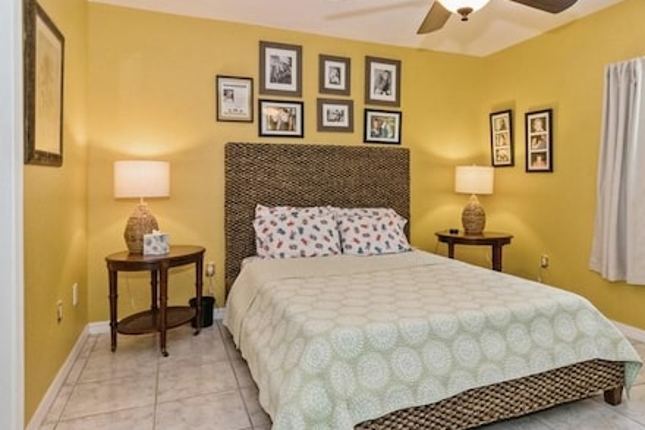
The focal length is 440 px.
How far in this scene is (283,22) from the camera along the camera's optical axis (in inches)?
146

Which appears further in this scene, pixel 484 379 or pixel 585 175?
pixel 585 175

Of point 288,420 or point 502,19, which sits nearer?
point 288,420

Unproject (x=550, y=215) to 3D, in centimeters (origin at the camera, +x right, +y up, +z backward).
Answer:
(208, 0, -385)

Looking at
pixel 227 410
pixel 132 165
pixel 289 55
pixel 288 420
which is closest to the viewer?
pixel 288 420

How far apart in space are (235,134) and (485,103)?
2.66 m

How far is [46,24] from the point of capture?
2.31 m

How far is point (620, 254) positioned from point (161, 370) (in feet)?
10.8

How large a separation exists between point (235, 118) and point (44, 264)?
1.90m

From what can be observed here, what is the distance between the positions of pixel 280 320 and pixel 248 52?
2.55 m

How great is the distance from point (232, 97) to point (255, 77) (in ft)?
0.92

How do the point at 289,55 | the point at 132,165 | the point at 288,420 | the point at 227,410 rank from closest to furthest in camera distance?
the point at 288,420
the point at 227,410
the point at 132,165
the point at 289,55

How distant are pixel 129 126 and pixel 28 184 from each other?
5.29 ft

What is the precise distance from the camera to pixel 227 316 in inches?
133

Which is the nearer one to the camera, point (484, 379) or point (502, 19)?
point (484, 379)

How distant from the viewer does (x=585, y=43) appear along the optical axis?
337 cm

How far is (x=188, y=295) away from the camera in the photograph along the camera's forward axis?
3813 mm

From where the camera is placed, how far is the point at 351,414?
1.75m

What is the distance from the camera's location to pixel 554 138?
3753 mm

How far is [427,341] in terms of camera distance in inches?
75.8

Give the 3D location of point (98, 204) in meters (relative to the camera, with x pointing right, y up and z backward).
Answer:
(-1.70, 0.09, -3.57)

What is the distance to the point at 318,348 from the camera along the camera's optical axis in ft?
5.92

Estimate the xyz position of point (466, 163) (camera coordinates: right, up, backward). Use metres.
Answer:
(1.57, 0.56, -4.61)
